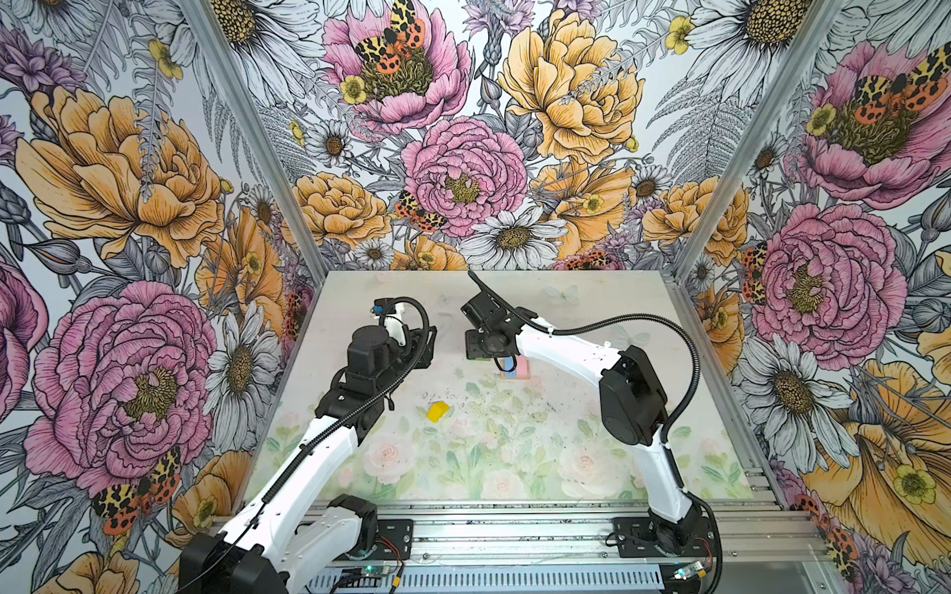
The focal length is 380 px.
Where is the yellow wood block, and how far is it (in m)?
(440, 409), 0.919 m
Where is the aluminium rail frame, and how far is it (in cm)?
(484, 530), 78.8 cm
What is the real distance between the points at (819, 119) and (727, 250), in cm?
36.6
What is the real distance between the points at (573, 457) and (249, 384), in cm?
77.8
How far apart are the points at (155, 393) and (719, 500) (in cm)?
112.2
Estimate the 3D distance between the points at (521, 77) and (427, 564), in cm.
103.1
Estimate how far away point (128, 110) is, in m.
0.587
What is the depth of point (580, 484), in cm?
82.5
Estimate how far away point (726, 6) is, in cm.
74.6
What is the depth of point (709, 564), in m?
0.725
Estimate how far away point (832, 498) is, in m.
0.743
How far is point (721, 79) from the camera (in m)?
0.841
